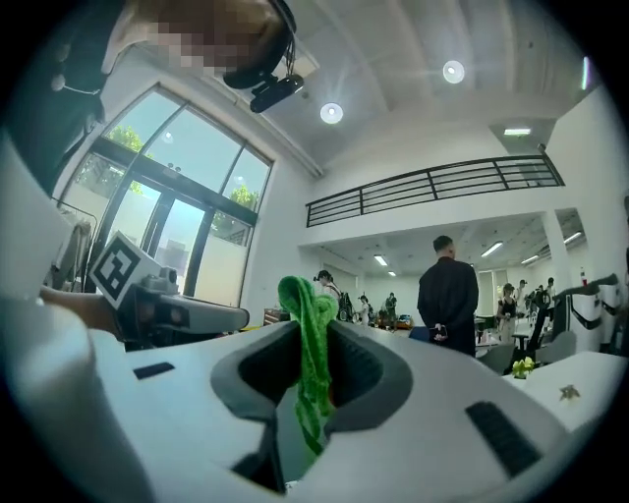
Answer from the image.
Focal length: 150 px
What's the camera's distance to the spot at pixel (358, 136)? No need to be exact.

approx. 11 feet

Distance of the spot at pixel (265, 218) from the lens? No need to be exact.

approx. 10 feet

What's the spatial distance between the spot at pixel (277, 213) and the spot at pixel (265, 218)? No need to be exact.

approx. 1 foot

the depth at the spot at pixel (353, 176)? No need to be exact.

approx. 11 feet

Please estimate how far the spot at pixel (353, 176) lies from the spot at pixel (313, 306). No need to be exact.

approx. 13 feet

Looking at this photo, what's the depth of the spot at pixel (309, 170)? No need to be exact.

approx. 13 feet

